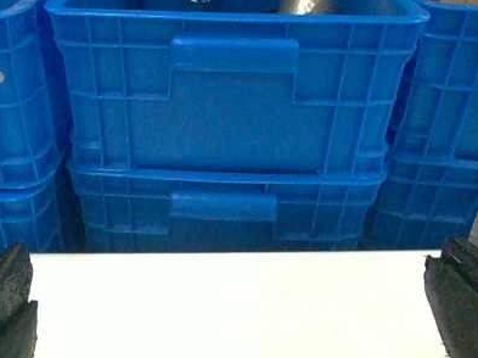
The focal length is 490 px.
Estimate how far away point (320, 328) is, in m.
0.382
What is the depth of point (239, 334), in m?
0.378
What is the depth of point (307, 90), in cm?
42.0
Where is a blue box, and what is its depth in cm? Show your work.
Position in the image: (235, 89)
Edge pixels: (59, 46), (410, 56)
Span in the image = sqrt((410 - 59)^2 + (56 - 46)^2) = 351 px
True span ≈ 29.1 cm
Depth = focal length * true span / span in the image = 490 * 29.1 / 351 = 40.6 cm
